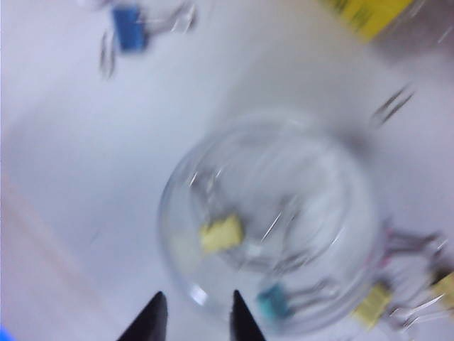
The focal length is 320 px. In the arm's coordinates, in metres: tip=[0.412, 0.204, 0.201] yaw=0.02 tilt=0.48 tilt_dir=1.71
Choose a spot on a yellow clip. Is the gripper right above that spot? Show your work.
Yellow clip: at (369, 310)
Spot straight below the gripper: (229, 219)
Error right in the image ~ 0.086 m
Error up in the image ~ -0.054 m
Image right, in the arm's axes = (cos(yaw), sin(yaw)) = (cos(0.02), sin(0.02)) = (1.000, 0.020)
Image up, in the arm's axes = (-sin(yaw), cos(yaw)) = (-0.020, 1.000)
Move = error right * image right + error up * image up = 0.086 * (1.000, 0.020) + (-0.054) * (-0.020, 1.000) = (0.087, -0.052) m
New position = tip + move = (0.412, 0.204) + (0.087, -0.052) = (0.499, 0.152) m
Distance to move = sqrt(0.087**2 + (-0.052)**2) = 0.101 m
Lined up (within 0.02 m)? 0.101 >= 0.02, so no
